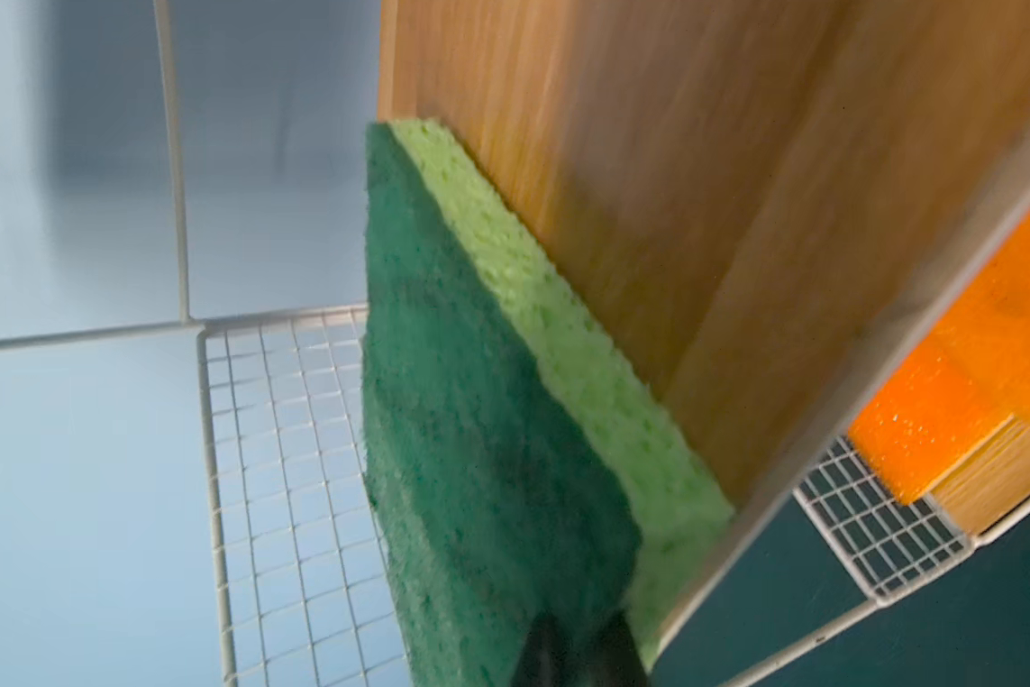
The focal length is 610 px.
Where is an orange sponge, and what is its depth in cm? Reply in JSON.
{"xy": [929, 417], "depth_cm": 27.9}
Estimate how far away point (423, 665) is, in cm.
16.5
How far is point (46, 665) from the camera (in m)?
0.439
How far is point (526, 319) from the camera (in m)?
0.092
